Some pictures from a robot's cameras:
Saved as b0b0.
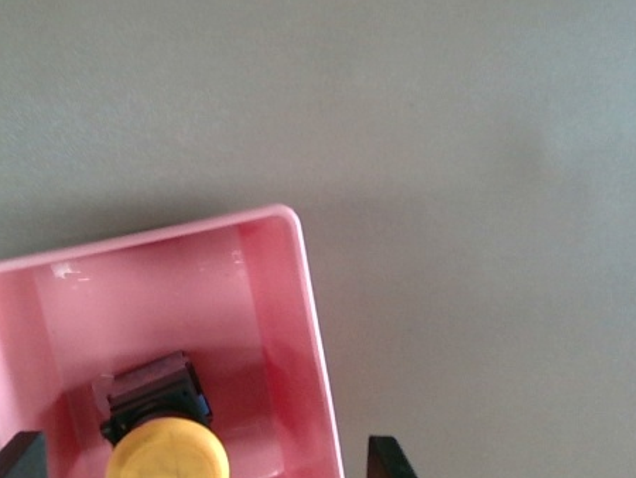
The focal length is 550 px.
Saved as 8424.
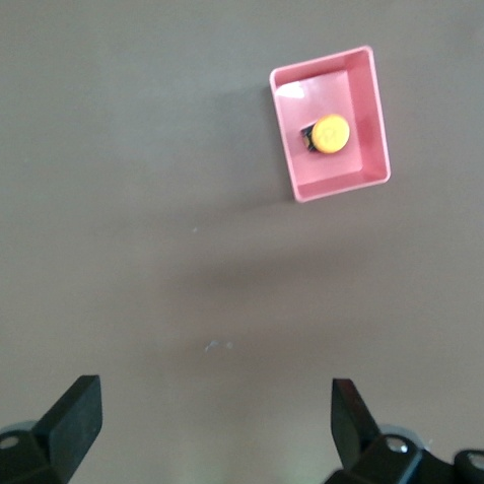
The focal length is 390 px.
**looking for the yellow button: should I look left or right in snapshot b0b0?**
left

